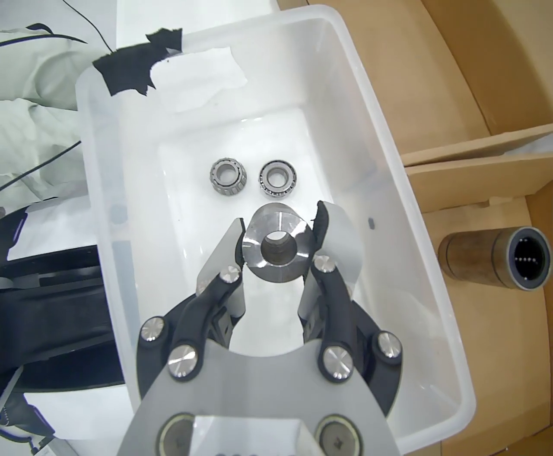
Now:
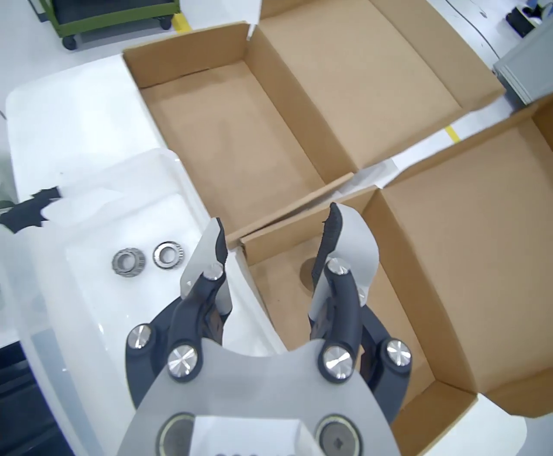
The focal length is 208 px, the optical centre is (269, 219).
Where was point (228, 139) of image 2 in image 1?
[372, 52]
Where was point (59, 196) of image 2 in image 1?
[179, 48]
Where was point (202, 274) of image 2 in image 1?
on the gripper
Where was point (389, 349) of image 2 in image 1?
on the gripper
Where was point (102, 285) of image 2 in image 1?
[193, 198]
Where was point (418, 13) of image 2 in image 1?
out of view
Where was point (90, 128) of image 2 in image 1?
[208, 17]
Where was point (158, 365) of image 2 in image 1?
on the gripper
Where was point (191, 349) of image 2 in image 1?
on the gripper
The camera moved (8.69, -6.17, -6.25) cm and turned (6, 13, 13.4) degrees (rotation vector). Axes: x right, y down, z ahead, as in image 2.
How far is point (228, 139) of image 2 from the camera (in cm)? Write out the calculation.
Same point in image 1: (372, 52)
Lens distortion: too large to triangulate
Depth: about 33.4 cm
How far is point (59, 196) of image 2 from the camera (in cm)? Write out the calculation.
Same point in image 1: (179, 48)
Lens distortion: too large to triangulate
Depth: about 19.1 cm
